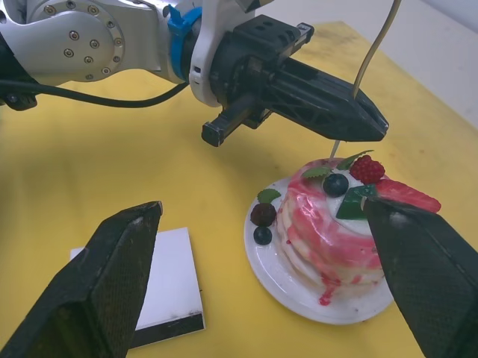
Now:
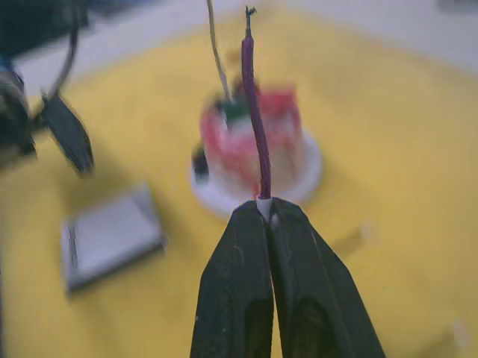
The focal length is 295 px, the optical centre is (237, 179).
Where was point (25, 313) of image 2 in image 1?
out of view
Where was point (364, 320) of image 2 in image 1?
on the gripper
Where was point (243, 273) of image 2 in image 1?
on the gripper
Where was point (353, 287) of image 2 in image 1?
on the gripper
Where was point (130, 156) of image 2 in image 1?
[165, 197]
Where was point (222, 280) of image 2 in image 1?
on the gripper
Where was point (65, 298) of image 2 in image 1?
out of view
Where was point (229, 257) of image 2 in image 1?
on the gripper
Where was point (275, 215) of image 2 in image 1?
on the gripper
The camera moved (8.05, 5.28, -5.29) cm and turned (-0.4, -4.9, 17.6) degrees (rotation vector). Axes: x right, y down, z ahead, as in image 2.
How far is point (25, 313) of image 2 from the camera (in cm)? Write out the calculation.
In image 1: out of view, so can't triangulate
Estimated depth ≈ 23.1 cm
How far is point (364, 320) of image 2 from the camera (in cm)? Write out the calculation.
In image 1: it moves with the camera, so can't triangulate
Estimated depth ≈ 5.8 cm
